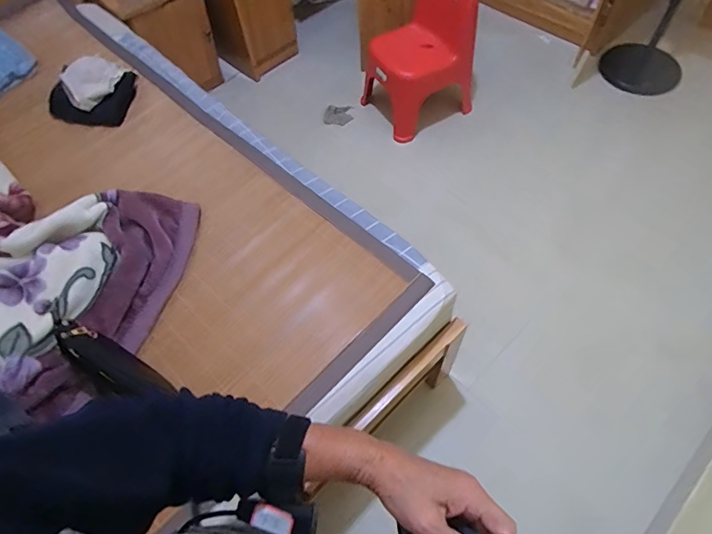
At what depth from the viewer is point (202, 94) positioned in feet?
5.22

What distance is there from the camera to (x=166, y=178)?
4.663 ft

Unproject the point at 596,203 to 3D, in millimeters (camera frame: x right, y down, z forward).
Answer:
(989, -259, 1882)

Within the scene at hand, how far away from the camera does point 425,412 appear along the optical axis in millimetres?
1493

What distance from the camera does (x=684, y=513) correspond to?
1.13 m

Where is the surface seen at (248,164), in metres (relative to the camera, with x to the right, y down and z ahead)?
(-0.330, -0.314, 1.399)

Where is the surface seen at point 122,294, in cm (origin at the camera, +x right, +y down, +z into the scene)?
(-57.7, 6.7, 112.3)

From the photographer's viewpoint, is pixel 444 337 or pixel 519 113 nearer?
pixel 444 337

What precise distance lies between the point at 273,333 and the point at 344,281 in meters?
0.21

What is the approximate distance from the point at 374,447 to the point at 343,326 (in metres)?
0.67

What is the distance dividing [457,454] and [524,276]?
2.565ft

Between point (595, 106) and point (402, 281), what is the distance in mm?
1641

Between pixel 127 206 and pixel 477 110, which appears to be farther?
pixel 477 110

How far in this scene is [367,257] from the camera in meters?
1.16

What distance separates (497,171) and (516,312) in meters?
0.63

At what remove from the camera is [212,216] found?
4.239 ft

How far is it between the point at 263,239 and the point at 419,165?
105.7 centimetres

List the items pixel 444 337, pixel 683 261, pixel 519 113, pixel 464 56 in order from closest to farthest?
pixel 444 337 → pixel 683 261 → pixel 464 56 → pixel 519 113

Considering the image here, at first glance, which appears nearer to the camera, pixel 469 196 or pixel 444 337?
pixel 444 337

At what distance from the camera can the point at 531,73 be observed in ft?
7.41

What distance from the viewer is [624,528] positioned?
152.0 centimetres

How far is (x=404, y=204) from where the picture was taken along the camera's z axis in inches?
79.99

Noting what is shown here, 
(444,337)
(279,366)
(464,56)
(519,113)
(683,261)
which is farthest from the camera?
(519,113)
